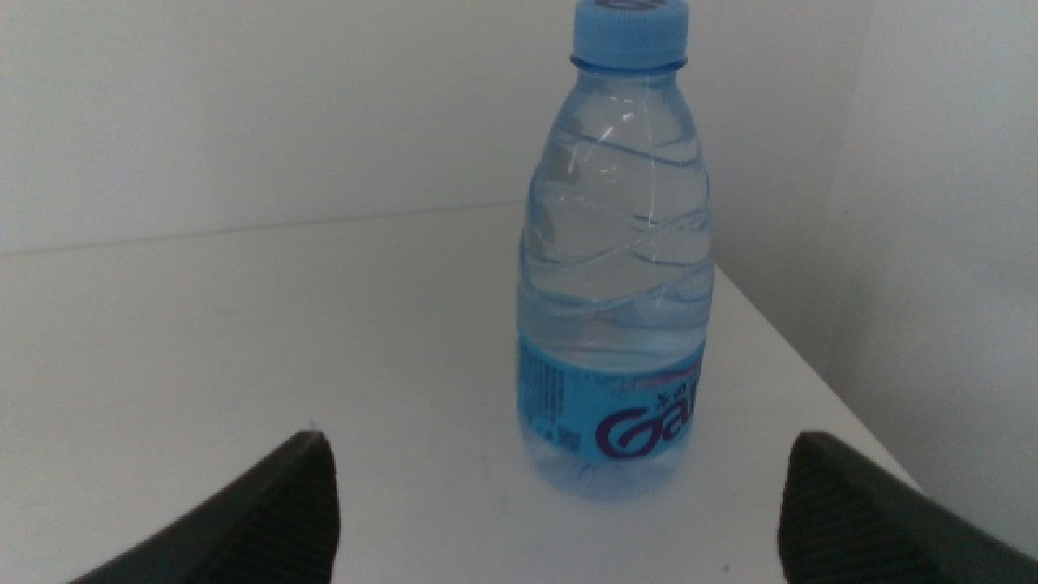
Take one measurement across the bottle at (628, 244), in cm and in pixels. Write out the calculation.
Physical span: about 6.0 cm
Opposite edges: (519, 244), (709, 244)
Span in pixels = 709 - 519 = 190 px
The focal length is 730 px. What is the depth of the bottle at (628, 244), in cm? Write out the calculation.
Depth = focal length * physical span / span in pixels = 730 * 6.0 / 190 = 23.1 cm
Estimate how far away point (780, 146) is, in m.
0.508
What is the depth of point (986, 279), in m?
0.399
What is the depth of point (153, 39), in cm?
38.5
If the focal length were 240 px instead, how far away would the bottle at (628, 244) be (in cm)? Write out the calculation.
Depth = focal length * physical span / span in pixels = 240 * 6.0 / 190 = 7.6 cm
